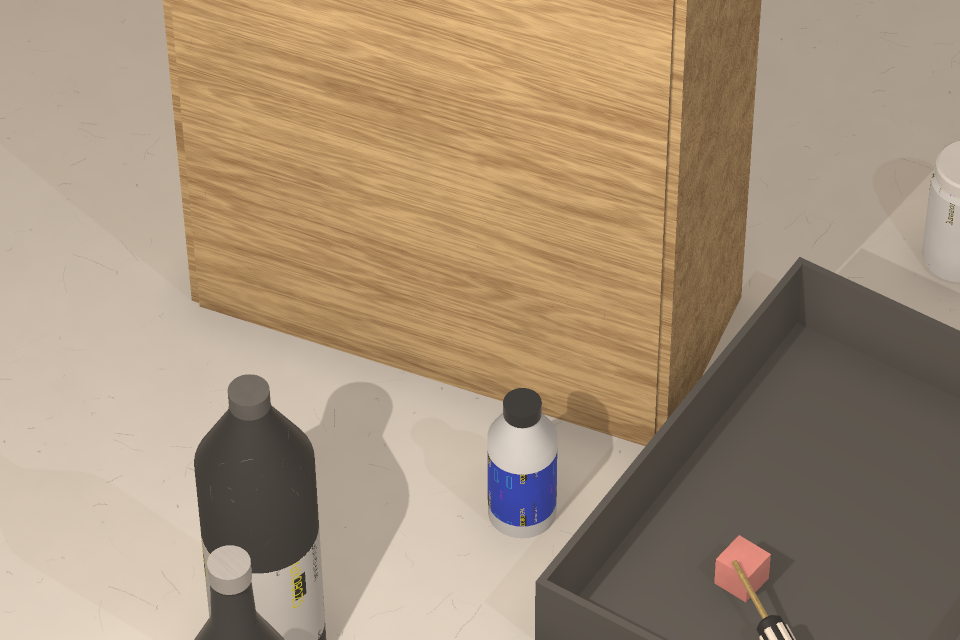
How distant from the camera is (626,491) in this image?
290.5cm

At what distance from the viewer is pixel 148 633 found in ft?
9.49

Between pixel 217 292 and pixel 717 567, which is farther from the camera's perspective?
pixel 217 292

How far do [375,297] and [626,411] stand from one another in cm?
22.4

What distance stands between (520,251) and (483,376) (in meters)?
0.17

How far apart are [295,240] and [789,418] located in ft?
1.40

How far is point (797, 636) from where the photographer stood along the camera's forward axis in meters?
2.88

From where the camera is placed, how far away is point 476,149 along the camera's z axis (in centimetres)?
283.9

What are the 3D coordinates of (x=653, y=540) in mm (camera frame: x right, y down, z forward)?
(137, 175, 2948)

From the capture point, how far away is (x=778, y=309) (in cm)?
304.2

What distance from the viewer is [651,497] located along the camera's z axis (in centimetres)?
296.4

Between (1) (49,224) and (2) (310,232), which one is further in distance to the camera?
(1) (49,224)

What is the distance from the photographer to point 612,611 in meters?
2.90

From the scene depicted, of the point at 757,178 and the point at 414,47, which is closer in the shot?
the point at 414,47

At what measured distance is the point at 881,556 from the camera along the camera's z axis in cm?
293.5

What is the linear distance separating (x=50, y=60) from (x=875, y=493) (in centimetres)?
86.1

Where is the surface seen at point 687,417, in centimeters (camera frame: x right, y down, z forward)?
(16.5, 7.7, 295.8)
